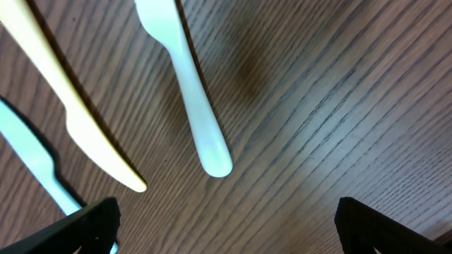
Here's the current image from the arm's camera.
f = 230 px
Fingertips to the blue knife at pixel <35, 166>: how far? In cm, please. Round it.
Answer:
Approximately 16 cm
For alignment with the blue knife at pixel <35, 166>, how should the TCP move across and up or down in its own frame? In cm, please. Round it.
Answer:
14 cm left, 3 cm down
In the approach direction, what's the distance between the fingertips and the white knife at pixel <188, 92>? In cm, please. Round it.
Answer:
Approximately 7 cm
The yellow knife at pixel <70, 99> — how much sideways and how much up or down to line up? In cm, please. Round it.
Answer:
10 cm left, 3 cm up
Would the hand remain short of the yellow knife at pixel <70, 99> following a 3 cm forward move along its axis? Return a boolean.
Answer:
True
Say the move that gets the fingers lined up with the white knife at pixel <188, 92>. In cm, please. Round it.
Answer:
2 cm left, 3 cm up
